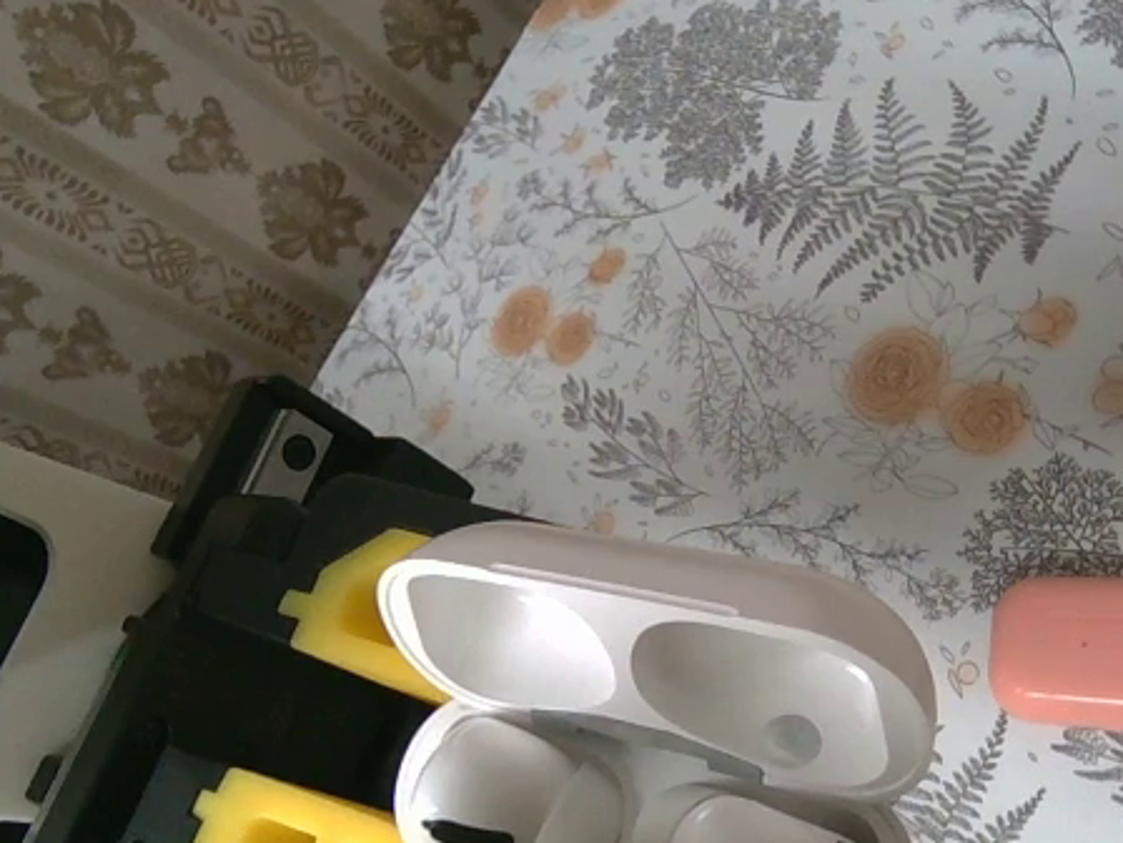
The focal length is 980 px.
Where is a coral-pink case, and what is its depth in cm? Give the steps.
Location: (1096, 651)
Endpoints: (1097, 580), (1097, 726)
Span in the image = 726 - 580 = 146 px
Physical span ≈ 4.2 cm
Distance = focal length · physical span / span in the image = 980 · 4.2 / 146 = 28.2 cm
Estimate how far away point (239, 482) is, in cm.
15.9
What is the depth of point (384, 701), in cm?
15.7
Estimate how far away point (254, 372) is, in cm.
64.3
